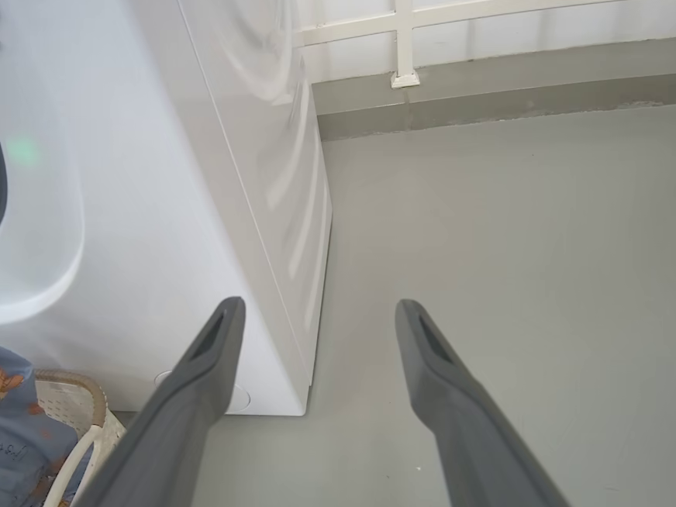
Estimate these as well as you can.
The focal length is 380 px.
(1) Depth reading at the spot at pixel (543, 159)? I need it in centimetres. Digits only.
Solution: 77.6
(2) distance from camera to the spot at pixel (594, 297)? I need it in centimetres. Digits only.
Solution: 52.1
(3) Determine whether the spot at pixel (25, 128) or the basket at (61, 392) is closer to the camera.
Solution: spot at pixel (25, 128)
